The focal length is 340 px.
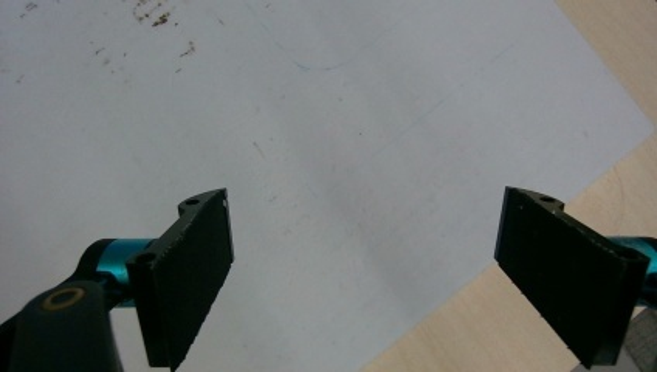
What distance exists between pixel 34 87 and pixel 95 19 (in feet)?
0.234

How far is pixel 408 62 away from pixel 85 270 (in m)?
0.259

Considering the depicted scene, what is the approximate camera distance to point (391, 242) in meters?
0.262

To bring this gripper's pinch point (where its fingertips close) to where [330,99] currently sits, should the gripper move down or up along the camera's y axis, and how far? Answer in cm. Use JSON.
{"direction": "up", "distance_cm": 7.4}

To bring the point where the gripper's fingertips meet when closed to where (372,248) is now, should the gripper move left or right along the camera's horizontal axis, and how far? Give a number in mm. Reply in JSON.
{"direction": "right", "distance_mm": 26}

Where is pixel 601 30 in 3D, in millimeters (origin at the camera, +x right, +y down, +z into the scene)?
(229, -130, 279)

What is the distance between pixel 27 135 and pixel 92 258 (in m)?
0.268

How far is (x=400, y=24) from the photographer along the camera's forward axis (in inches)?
10.69

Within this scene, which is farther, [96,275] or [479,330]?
[479,330]

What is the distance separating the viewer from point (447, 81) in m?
0.270

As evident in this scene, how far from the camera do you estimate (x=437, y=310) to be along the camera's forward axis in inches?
10.29

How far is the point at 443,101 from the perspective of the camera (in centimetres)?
26.9

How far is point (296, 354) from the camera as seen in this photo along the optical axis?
0.255 m

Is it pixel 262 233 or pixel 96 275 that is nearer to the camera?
pixel 96 275

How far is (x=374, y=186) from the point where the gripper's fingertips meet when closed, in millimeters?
154

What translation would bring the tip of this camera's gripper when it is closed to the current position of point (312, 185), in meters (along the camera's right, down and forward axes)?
(-0.021, -0.007, 0.150)

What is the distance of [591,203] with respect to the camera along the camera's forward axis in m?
0.269

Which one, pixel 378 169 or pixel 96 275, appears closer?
pixel 96 275

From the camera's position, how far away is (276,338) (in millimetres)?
255

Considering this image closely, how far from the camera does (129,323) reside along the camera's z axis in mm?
253

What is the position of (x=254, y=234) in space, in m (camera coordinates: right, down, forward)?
(-0.056, 0.038, 0.259)

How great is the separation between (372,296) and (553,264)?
7.62 inches

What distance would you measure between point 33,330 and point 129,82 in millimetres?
263

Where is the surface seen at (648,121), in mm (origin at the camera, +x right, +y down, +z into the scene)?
(262, -52, 274)
